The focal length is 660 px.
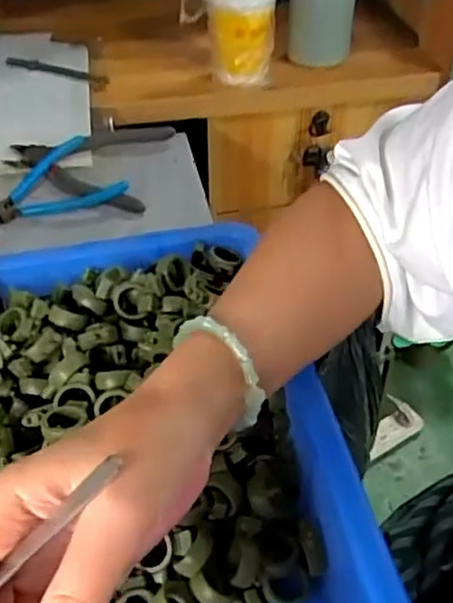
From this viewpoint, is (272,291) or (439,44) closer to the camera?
(272,291)

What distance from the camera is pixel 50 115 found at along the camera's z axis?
0.840 m

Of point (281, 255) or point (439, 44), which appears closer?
point (281, 255)

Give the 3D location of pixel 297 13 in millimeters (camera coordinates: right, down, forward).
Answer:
(85, -347, 823)

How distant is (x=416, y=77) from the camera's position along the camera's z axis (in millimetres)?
854

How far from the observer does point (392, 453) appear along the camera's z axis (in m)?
1.323

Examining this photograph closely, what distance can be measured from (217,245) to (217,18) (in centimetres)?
38.9

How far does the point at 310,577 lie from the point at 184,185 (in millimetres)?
493

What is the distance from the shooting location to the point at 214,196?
937mm

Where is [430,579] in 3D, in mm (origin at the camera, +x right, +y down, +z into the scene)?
(146, 198, 454)

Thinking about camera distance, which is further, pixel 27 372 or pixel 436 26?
pixel 436 26

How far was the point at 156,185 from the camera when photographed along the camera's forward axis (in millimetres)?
742

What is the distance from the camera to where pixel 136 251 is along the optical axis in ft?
1.621

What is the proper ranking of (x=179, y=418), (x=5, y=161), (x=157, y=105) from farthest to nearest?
1. (x=157, y=105)
2. (x=5, y=161)
3. (x=179, y=418)

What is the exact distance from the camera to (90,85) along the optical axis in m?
0.826

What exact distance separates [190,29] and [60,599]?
0.865 m

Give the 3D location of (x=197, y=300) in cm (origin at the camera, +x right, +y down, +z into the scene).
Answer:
(-1.9, 0.0, 42.1)

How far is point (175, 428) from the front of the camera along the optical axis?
279 millimetres

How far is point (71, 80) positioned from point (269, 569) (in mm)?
686

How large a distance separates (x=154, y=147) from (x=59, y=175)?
10.9 centimetres

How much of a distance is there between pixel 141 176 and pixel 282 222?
38.6cm

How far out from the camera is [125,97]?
0.820 metres

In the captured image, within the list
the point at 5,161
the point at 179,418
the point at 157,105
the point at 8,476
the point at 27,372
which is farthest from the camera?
the point at 157,105
